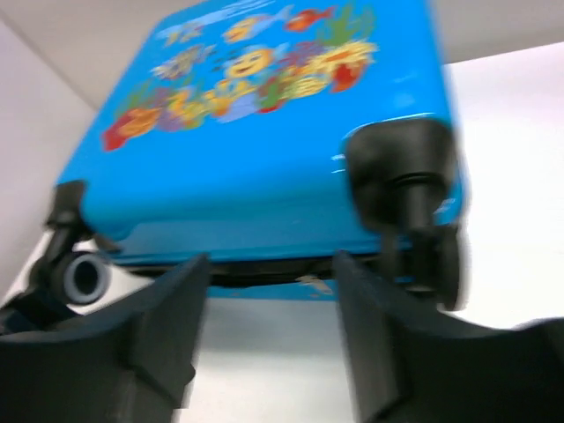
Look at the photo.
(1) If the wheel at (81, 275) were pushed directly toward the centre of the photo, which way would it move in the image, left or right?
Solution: right
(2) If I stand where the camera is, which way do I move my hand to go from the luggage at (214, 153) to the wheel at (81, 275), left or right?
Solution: left
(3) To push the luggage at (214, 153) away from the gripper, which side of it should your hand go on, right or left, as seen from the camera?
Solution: right
